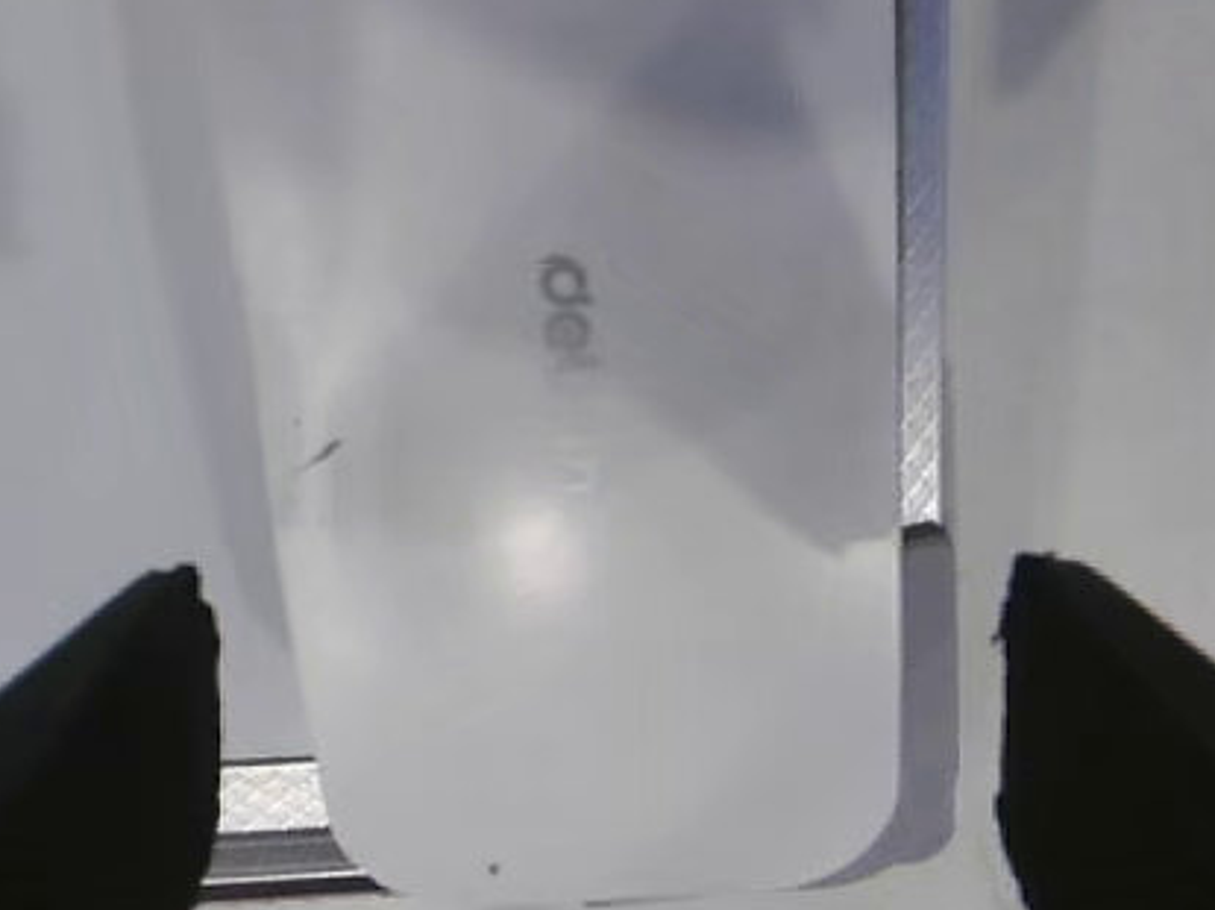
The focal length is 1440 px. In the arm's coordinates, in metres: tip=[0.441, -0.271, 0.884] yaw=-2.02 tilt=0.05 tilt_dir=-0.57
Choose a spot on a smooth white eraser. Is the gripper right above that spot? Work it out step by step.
Smooth white eraser: at (567, 289)
Spot straight below the gripper: (596, 506)
Error right in the picture ≈ -0.003 m
Error up in the picture ≈ 0.023 m
Picture right, in the arm's axes = (cos(yaw), sin(yaw)) = (cos(-2.02), sin(-2.02)) = (-0.434, -0.901)
Picture up, in the arm's axes = (-sin(yaw), cos(yaw)) = (0.901, -0.434)
Move = error right · picture right + error up · picture up = -0.003 · (-0.434, -0.901) + 0.023 · (0.901, -0.434) = (0.022, -0.007) m
Goal = tip + move = (0.441, -0.271) + (0.022, -0.007) = (0.463, -0.278) m
Length of the move = √(0.022² + (-0.007)²) = 0.023 m
Lined up (within 0.02 m)? 0.023 ≥ 0.02, so no
